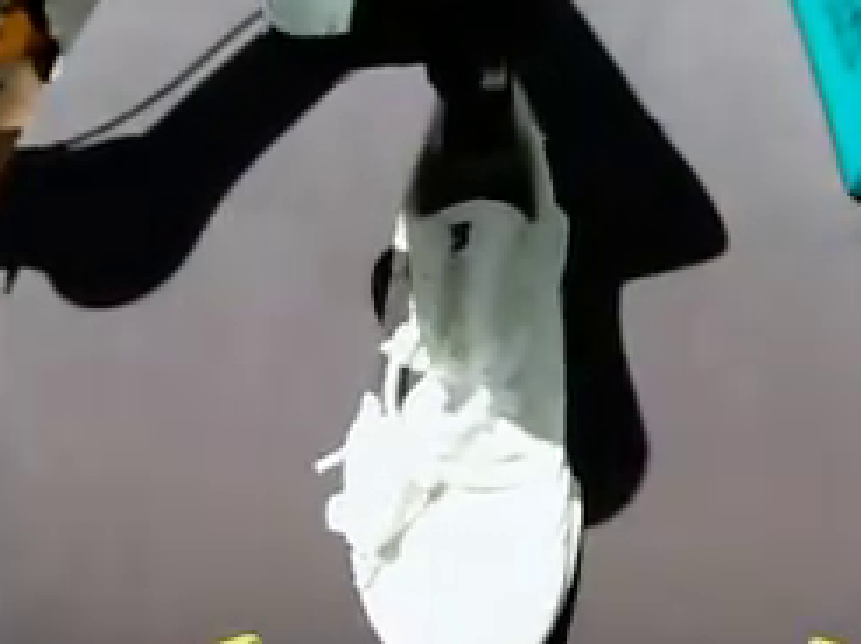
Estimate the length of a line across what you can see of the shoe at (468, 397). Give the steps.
True size ≈ 9.4 cm
Endpoints: (363, 402), (565, 394)
Size in the image = √((565 − 363)² + (402 − 394)²) = 202 px
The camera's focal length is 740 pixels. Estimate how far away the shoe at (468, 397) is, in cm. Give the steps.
Distance from the camera = focal length × true size ÷ size in the image = 740 × 9.4 ÷ 202 = 34.4 cm
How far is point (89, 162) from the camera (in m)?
0.454
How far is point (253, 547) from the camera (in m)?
0.359
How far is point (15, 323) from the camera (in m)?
0.397
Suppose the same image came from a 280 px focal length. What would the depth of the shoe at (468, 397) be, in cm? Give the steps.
Distance from the camera = focal length × true size ÷ size in the image = 280 × 9.4 ÷ 202 = 13.0 cm
